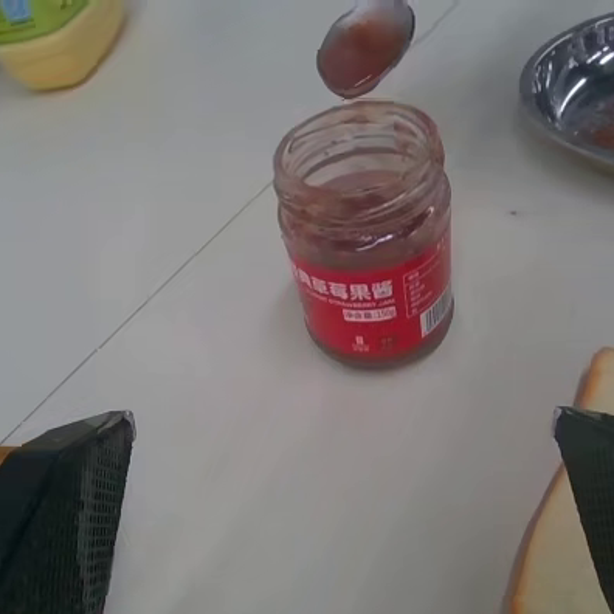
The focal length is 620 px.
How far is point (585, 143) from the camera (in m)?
0.26
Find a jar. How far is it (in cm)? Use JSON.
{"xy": [393, 210], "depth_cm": 17.7}
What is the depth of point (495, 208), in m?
0.27
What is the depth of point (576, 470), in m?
0.10
